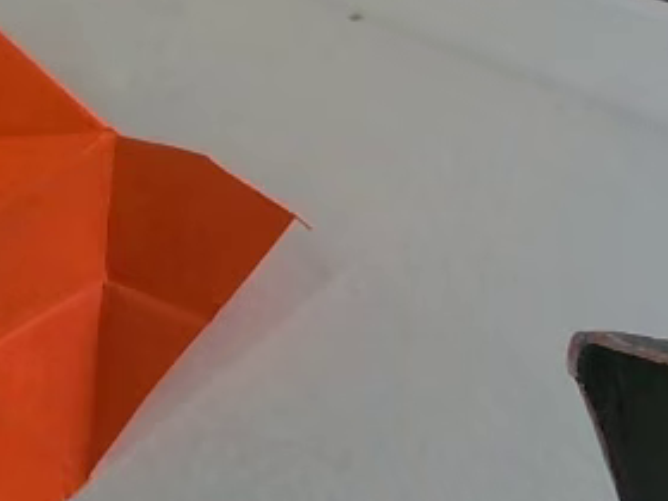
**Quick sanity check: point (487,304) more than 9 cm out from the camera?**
Yep

